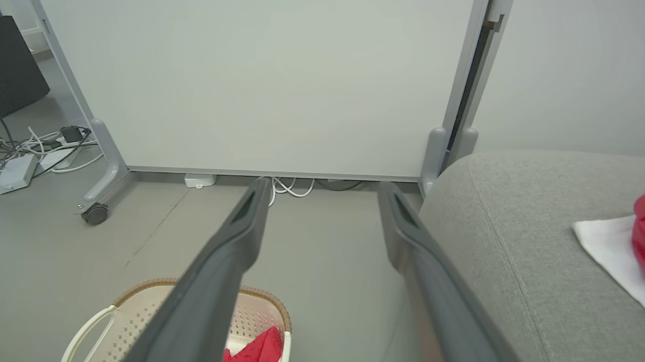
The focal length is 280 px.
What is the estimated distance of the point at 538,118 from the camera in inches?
25.43

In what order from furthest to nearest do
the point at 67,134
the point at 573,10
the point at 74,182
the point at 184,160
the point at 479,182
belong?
the point at 67,134, the point at 74,182, the point at 184,160, the point at 573,10, the point at 479,182

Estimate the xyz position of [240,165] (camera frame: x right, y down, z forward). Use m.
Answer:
(-0.247, -0.048, 0.824)

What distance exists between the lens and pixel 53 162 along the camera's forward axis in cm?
101.9

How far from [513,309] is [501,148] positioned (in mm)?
600

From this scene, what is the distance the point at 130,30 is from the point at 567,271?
87.8cm

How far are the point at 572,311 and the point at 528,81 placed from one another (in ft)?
1.876

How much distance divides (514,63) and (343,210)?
1.812 feet

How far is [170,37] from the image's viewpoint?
612 millimetres

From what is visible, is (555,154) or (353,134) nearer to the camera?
(555,154)

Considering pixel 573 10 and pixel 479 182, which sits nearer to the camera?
pixel 479 182

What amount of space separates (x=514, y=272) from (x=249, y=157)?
0.698 m

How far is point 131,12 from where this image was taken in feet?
1.920

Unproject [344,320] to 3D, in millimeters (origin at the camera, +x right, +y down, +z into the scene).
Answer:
(45, 285, 557)

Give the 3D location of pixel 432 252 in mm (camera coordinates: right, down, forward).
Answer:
(29, 19, 71)

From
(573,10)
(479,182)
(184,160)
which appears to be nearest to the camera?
(479,182)

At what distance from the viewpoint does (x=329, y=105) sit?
2.233 feet

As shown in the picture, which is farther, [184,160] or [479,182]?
[184,160]

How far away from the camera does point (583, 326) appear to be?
0.201 metres

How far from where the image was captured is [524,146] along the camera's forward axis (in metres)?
0.698

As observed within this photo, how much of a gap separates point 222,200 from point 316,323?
47.7 cm

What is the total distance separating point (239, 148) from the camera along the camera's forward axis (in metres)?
0.788

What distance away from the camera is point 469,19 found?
535 mm
